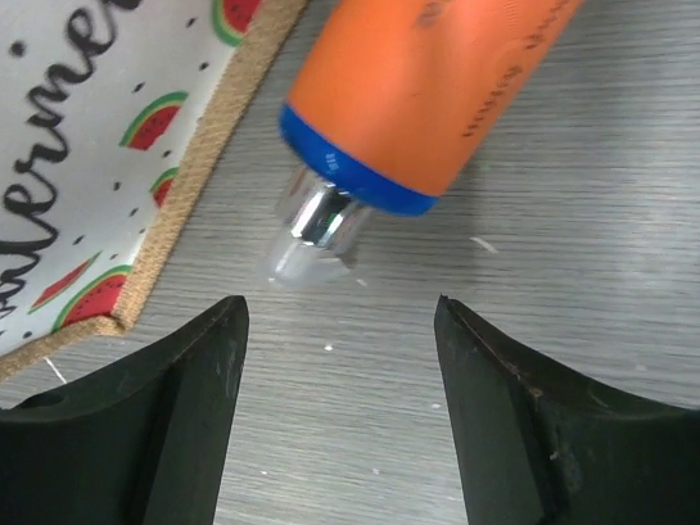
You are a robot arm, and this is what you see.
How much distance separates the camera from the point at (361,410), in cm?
Approx. 21.4 cm.
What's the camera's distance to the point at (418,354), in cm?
Approx. 20.0 cm.
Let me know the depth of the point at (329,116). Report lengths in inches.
Approx. 5.0 in.
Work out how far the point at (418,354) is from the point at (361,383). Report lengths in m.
Approx. 0.028 m.
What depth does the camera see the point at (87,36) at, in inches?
Approx. 4.3 in.
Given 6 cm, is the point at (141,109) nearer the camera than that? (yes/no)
No.
